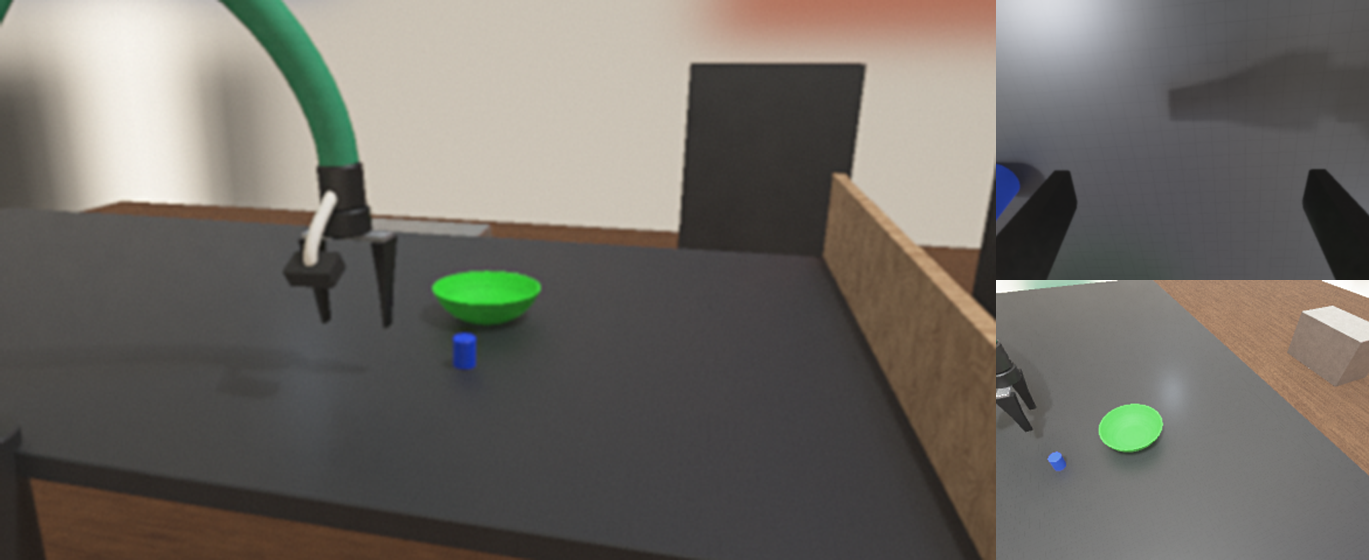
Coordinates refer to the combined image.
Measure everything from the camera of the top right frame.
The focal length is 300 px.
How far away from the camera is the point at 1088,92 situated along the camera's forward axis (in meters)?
0.15

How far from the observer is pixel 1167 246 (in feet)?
0.70

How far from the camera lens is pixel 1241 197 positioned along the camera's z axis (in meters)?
0.18

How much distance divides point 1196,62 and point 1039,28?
0.07 meters

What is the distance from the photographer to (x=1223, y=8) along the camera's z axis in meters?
0.13

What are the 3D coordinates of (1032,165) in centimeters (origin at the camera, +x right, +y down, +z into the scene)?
(-9.1, 1.5, 17.9)

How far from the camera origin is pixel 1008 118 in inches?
6.37

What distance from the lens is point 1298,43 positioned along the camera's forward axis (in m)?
0.13

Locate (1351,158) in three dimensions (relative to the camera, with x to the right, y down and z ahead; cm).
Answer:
(9.3, 0.9, 16.5)

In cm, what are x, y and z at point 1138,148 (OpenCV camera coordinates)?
(-2.5, 0.5, 16.9)

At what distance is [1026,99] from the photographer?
15.5cm

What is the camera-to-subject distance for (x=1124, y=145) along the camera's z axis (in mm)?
168

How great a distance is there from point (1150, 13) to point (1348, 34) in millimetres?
88

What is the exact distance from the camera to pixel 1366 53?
5.25 inches
